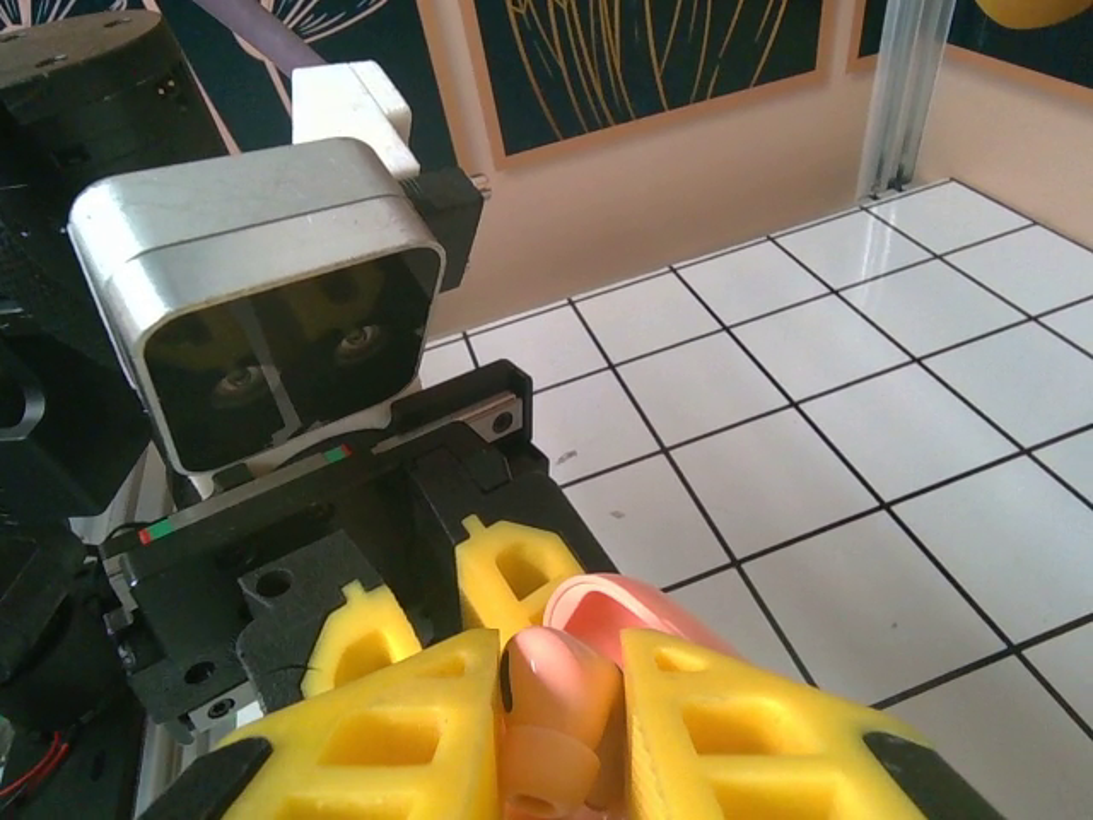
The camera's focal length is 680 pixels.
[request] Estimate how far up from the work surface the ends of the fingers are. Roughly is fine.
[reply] I'd estimate 264 mm.
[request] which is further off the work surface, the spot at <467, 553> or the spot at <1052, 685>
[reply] It's the spot at <467, 553>.
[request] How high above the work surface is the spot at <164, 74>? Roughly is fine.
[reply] Its height is 318 mm.
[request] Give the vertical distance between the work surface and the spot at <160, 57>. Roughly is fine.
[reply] Its height is 321 mm.
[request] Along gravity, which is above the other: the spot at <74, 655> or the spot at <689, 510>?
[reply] The spot at <74, 655> is higher.
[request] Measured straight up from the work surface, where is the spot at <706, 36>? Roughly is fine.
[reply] It's 162 mm up.
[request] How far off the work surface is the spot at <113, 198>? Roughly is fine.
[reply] It's 325 mm up.
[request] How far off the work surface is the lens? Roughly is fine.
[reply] It's 353 mm up.
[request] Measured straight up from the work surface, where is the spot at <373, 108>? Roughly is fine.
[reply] It's 316 mm up.
